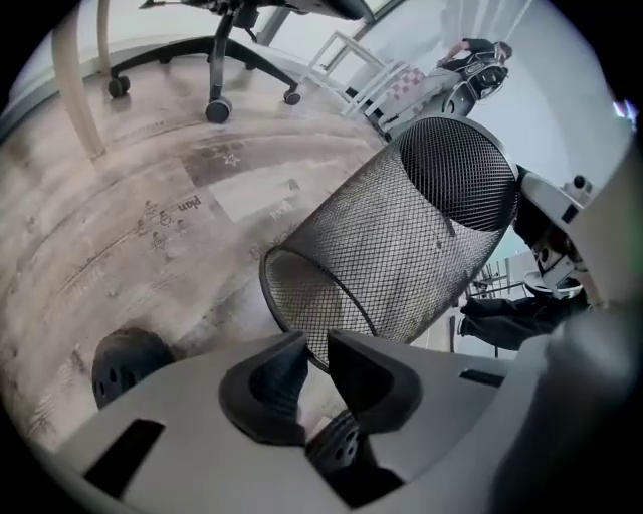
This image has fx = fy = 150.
**Quick one: depth of the surface at [353, 156]? Tell me briefly.**
It's about 61.6 cm away.

**From the camera's point of view, how much farther is the surface at [300, 146] than the surface at [227, 162]? Tell me briefly.**
It's 15.4 cm farther away.

**Does the surface at [297, 175] appear closer to the camera than the surface at [216, 285] in this picture? Yes or no?**
no

**The surface at [258, 226] and the surface at [353, 156]: distance? Tell me briefly.**
The distance is about 60.2 cm.

**Would you say the surface at [258, 226] lies more than 62 cm from where the camera is? Yes or no?**
no

**What's the distance to the surface at [191, 203] from the camera position? Tell me briefly.**
It's 20.4 cm away.

